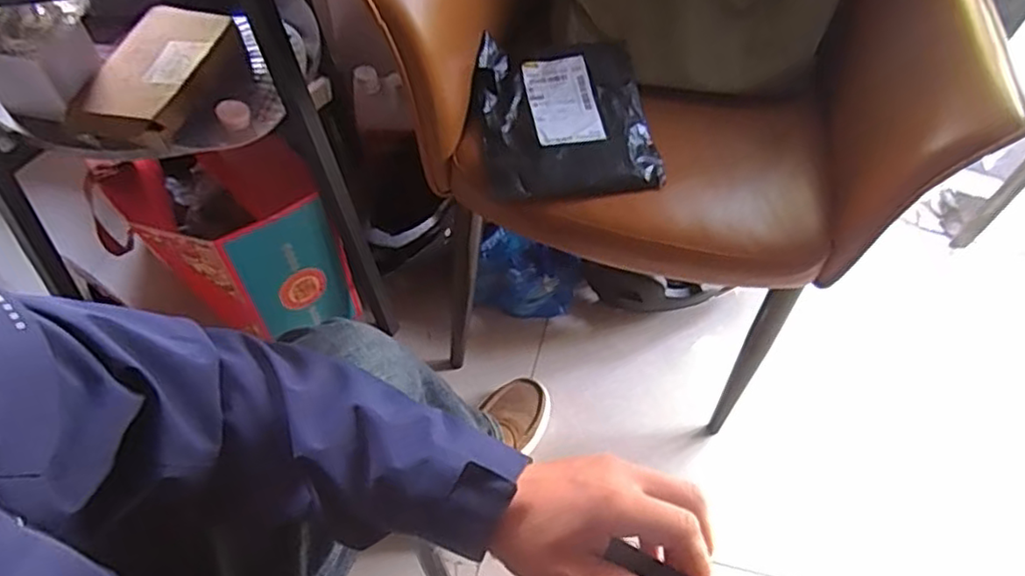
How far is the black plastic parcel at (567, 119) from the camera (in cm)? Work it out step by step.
Endpoints: (474, 119), (646, 119)
Actual span ≈ 19.7 cm
Span in the image = 646 - 474 = 172 px
Focal length ≈ 640 px
Depth = focal length · actual span / span in the image = 640 · 19.7 / 172 = 73.3 cm
